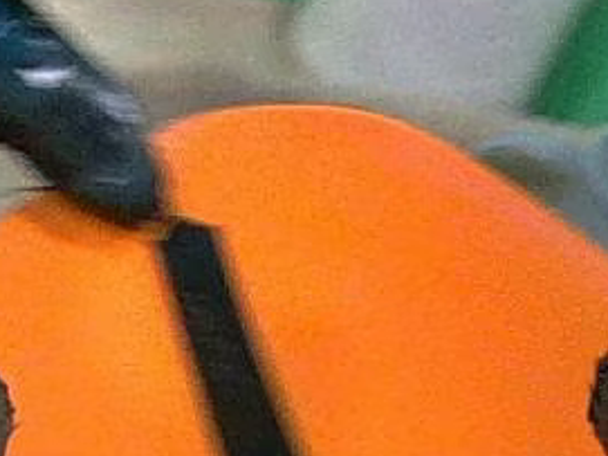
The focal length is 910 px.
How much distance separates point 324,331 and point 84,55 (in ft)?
0.27

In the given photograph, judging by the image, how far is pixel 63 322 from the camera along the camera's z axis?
7.17 inches

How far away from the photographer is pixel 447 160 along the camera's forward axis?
0.21m

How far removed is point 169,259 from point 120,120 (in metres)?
0.03

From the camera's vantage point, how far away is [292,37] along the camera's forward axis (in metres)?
0.40

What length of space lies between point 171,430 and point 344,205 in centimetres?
6.6

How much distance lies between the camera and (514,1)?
35.6cm

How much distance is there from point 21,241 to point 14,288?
11mm

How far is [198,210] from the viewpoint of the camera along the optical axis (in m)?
0.20

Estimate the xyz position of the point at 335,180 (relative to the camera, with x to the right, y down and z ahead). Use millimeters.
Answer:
(7, -10, 211)

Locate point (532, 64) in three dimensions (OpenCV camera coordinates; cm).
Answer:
(9.1, -6.5, 37.9)

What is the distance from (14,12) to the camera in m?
0.20

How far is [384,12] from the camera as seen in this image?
0.36 meters

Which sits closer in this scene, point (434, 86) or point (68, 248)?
point (68, 248)

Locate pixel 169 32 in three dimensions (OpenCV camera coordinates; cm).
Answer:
(-5.7, -8.0, 38.2)

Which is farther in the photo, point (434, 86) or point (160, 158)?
point (434, 86)

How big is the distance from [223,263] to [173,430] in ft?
0.13

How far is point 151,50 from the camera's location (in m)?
0.37

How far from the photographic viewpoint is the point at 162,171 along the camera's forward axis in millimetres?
197

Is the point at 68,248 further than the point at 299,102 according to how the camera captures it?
No

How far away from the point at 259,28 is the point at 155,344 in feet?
0.81
